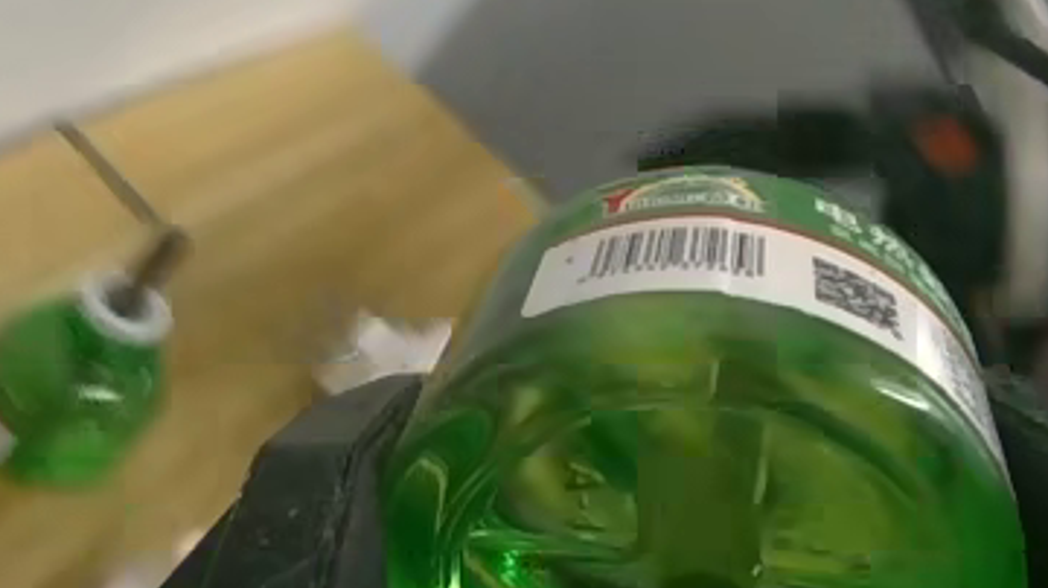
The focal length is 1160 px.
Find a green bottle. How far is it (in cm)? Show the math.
Location: (705, 496)
Opposite edges: (385, 527), (1005, 465)
Size in the image = sqrt((1005 - 385)**2 + (527 - 465)**2) = 623 px
Actual size ~ 4.2 cm
Distance from the camera = focal length * actual size / size in the image = 1160 * 4.2 / 623 = 7.8 cm
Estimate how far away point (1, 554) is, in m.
0.27
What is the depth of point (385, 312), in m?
0.44
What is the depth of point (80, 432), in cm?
28.5
